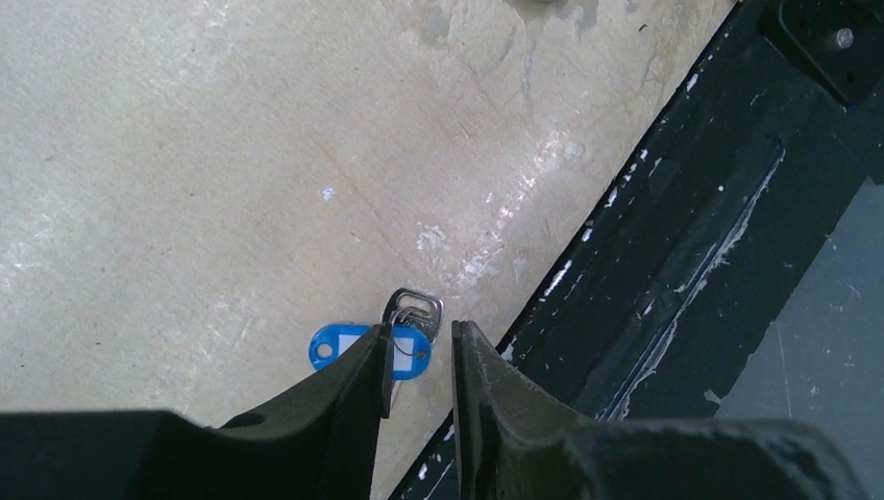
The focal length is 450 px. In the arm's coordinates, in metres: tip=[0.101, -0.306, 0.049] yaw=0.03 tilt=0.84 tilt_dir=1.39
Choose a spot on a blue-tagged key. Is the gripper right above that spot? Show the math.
Blue-tagged key: at (336, 338)
Going straight down, the gripper lands at: (407, 307)
Offset right in the image ≈ -0.029 m
Offset up in the image ≈ -0.010 m
Image right, in the arm's axes = (cos(yaw), sin(yaw)) = (cos(0.03), sin(0.03)) = (1.000, 0.030)
Image up, in the arm's axes = (-sin(yaw), cos(yaw)) = (-0.030, 1.000)
Move = offset right · image right + offset up · image up = -0.029 · (1.000, 0.030) + (-0.010) · (-0.030, 1.000) = (-0.029, -0.011) m
New position = tip + move = (0.101, -0.306) + (-0.029, -0.011) = (0.072, -0.317) m
Length of the move = √((-0.029)² + (-0.011)²) = 0.031 m
Lined up (within 0.02 m)? 0.031 ≥ 0.02, so no
